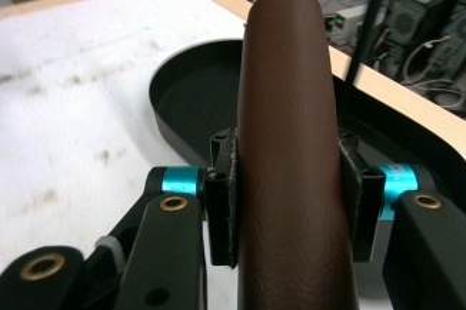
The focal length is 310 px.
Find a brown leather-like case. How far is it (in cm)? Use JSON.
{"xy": [298, 305], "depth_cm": 7.5}
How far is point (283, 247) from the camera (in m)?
0.08
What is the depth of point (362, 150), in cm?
26.9
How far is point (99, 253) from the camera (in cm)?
6.9
